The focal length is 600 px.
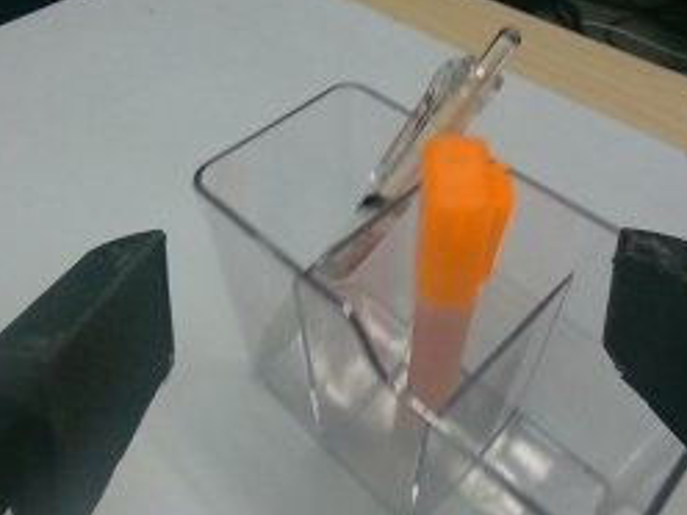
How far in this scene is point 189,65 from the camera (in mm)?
369

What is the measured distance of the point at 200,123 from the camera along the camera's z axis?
1.088ft

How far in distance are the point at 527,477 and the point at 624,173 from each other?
167 millimetres

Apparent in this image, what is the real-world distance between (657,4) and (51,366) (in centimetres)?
181.4

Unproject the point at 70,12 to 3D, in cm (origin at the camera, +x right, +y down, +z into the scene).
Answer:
(-19.3, -17.4, 41.4)

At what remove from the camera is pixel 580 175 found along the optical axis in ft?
0.974

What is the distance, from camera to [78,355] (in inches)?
2.74

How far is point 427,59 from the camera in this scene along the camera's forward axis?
1.198 ft

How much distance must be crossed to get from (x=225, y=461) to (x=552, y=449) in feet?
0.369

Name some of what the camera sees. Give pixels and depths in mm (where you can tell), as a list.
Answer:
- clear pen (430, 128)
- organizer (306, 242): 203 mm
- orange marker (452, 272)

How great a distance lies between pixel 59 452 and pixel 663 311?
0.080 m

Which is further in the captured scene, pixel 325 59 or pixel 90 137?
pixel 325 59

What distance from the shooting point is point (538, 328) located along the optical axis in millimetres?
159

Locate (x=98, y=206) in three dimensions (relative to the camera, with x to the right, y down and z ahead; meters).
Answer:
(-0.120, -0.025, 0.293)

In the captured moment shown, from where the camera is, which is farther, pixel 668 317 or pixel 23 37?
pixel 23 37

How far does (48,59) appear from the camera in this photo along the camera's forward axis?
14.83 inches

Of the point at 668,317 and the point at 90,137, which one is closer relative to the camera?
the point at 668,317

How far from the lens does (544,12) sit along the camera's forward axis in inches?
59.37
